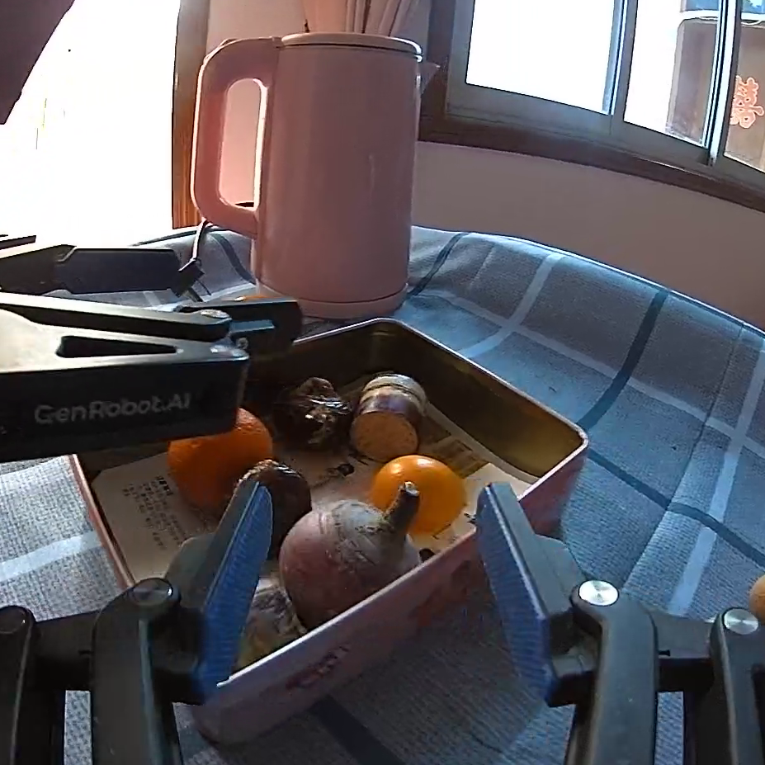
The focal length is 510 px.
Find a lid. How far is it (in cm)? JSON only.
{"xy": [298, 38], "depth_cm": 31.9}
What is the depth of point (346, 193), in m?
0.376
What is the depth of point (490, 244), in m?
0.464
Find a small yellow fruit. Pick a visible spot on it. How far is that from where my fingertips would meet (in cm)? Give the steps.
Where the fingertips would meet: pixel (374, 502), depth: about 12.9 cm
Small yellow fruit: pixel (440, 488), depth: about 21.0 cm
Ahead = object depth - fingertip depth = 21.0 - 12.9 = 8.1 cm
Right of the fingertips: about 2.8 cm
Down from the fingertips: about 1.7 cm
Total distance = sqrt(ahead^2 + right^2 + down^2) = sqrt(8.1^2 + 2.8^2 + 1.7^2) = 8.7 cm
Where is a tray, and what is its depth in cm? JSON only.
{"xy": [509, 422], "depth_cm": 25.7}
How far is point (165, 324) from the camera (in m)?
0.114
